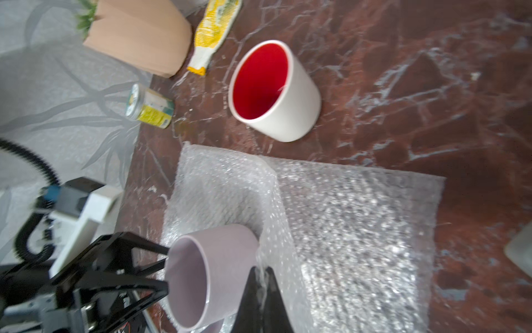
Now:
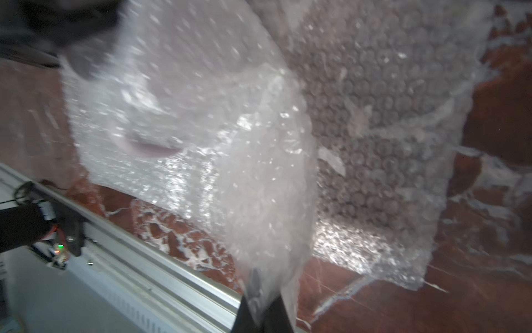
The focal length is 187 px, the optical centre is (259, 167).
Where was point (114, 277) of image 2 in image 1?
out of view
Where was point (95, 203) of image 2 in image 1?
[157, 317]
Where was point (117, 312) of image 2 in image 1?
out of view
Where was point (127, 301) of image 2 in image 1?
out of view
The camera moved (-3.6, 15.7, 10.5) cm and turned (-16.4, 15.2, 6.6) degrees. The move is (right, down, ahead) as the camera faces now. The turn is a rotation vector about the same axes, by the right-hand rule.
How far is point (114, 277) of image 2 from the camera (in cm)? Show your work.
Match in image 1: out of view, so can't triangulate
Depth ≈ 28.9 cm
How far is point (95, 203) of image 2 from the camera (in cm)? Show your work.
Match in image 1: (157, 317)
Lens distortion: small, but non-square pixels can throw off triangulation
Depth ≈ 29.0 cm
